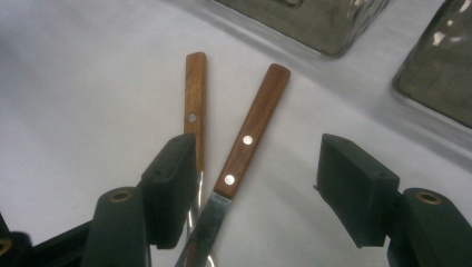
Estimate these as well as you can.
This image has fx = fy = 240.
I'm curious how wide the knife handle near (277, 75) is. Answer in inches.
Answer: Something like 0.6 in.
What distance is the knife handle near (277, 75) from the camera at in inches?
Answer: It's roughly 6.6 in from the lens.
